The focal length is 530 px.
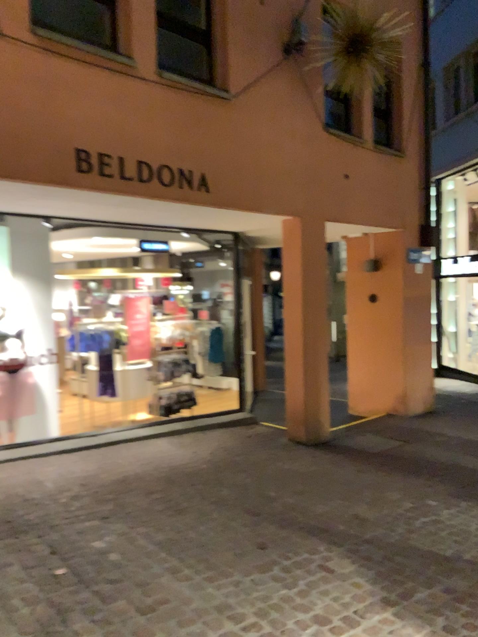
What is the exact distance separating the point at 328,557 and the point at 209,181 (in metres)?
3.24

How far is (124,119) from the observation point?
427 centimetres

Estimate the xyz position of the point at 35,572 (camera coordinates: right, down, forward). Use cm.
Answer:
(-110, 142, 290)

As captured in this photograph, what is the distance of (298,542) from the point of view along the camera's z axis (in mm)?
3449

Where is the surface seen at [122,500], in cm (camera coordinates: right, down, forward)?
(-87, 142, 402)

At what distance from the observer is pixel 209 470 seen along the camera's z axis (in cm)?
488

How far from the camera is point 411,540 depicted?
3594 millimetres

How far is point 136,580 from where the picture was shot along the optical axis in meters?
2.87

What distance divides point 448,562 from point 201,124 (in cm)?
397

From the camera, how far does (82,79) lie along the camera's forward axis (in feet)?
13.1

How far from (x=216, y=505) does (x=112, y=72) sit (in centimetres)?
344

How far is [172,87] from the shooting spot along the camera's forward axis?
4637 millimetres

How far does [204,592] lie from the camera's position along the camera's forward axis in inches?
110

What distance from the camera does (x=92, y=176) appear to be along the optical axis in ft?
13.4

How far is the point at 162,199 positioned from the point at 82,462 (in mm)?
2503

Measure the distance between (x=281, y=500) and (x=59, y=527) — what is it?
1672mm

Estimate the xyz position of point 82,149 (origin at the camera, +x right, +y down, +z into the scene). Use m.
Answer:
(-1.17, -1.21, 4.00)
